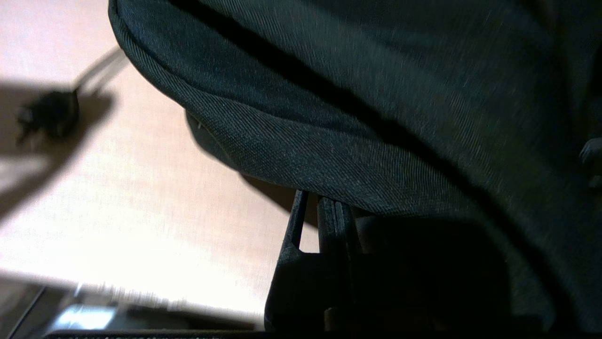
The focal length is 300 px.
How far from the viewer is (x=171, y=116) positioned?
23.4cm

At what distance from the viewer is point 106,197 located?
20.8 cm

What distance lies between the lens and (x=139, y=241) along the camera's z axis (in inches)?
7.90

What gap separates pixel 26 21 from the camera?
27.4cm

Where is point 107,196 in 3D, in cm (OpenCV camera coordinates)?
(-13.5, 1.6, 20.9)

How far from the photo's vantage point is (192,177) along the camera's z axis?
220 millimetres

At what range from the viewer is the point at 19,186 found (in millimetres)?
206

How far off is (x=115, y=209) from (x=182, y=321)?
8.8 cm

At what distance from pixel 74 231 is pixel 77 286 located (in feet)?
0.115

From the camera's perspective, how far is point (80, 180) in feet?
0.691

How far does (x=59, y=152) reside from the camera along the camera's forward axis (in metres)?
0.216

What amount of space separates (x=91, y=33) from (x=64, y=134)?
11.2 centimetres

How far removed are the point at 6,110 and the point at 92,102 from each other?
2.46 inches

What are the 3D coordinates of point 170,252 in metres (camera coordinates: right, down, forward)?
(-0.088, 0.053, 0.200)

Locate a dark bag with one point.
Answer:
(376, 117)
